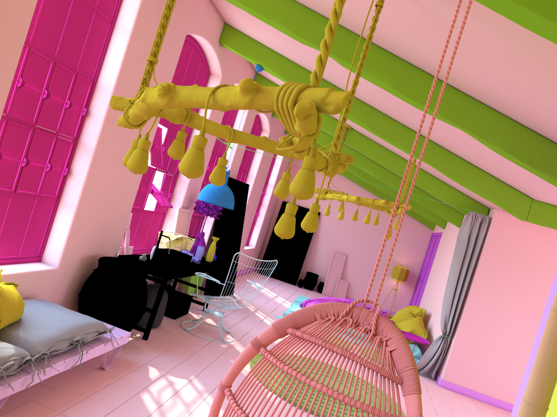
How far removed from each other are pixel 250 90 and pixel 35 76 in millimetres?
2887

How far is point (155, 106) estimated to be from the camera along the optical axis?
7.13 feet

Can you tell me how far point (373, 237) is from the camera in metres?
13.7

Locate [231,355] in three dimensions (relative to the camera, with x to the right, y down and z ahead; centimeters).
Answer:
(-57, 174, 590)

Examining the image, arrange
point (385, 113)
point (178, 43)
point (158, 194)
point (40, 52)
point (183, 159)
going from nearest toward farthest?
point (183, 159) < point (40, 52) < point (178, 43) < point (385, 113) < point (158, 194)

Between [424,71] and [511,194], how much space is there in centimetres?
256

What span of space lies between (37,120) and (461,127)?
141 inches

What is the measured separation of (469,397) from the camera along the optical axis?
7427 mm

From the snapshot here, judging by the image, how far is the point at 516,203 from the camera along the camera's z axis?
5.90 meters

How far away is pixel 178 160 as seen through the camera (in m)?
7.08

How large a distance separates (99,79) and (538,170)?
13.2ft

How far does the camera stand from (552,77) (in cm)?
308

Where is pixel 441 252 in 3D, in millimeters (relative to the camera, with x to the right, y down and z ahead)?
(3740, 887, 11038)

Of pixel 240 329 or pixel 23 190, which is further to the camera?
pixel 240 329

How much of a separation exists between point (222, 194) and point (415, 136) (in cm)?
260

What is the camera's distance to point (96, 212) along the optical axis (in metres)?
4.96

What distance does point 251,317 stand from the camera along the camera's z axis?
8.17 meters

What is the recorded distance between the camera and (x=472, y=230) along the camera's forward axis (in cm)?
765

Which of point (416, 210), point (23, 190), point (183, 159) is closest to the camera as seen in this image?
point (183, 159)

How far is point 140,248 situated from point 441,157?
4.22 meters

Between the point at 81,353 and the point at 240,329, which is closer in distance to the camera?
the point at 81,353

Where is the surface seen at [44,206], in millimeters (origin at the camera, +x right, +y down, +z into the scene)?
(-2180, -75, 4490)
